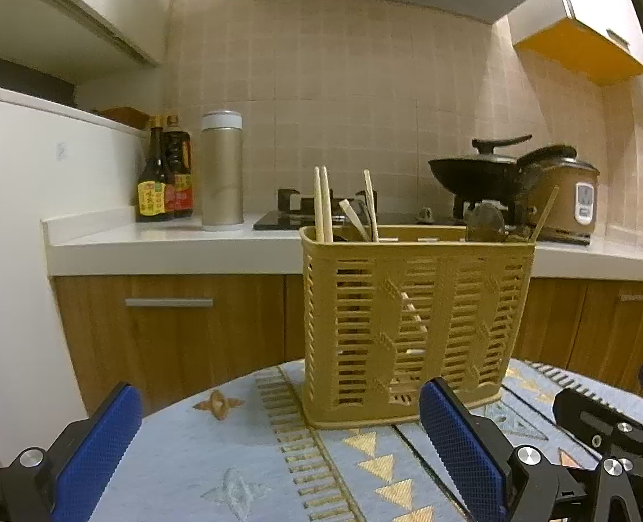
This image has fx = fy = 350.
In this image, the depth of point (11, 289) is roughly 35 cm.
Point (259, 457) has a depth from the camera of 21 cm.
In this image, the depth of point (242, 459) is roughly 21 cm.
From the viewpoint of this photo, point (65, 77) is 77 cm away.
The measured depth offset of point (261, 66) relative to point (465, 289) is 72 cm.
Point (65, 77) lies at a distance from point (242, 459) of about 121 cm.
